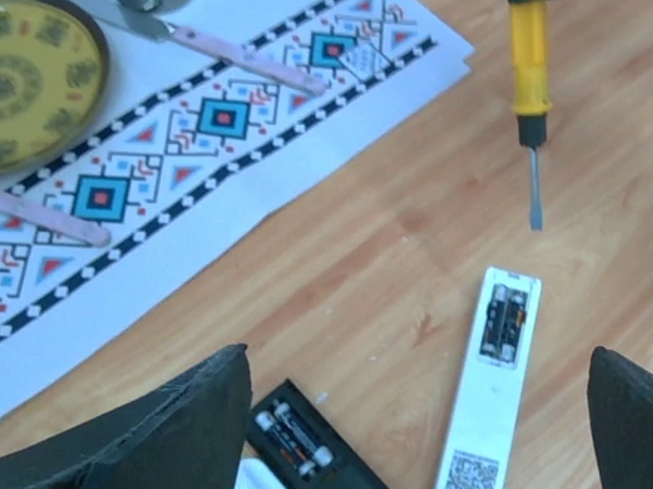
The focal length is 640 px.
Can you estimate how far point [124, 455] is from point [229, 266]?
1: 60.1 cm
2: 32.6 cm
2
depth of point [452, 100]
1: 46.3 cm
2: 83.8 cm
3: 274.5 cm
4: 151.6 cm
1
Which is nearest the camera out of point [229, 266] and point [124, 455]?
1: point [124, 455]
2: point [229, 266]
1
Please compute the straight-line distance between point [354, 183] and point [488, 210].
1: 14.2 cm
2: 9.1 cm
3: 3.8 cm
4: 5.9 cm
2
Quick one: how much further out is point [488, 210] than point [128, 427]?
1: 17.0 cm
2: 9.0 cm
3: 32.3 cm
3
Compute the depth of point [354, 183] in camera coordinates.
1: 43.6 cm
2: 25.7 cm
1
